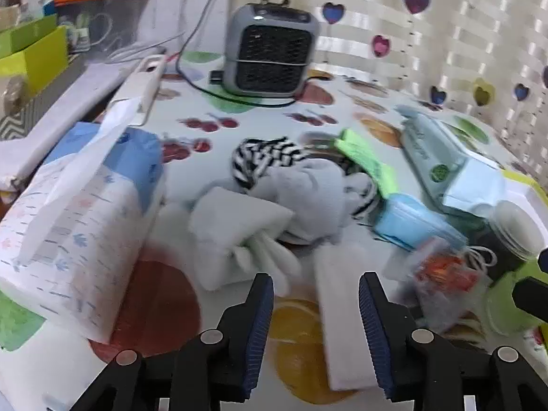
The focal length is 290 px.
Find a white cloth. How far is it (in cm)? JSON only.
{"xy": [234, 231], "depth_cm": 16.5}
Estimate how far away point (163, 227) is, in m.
0.205
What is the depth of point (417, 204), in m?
0.259
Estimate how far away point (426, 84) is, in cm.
61.3
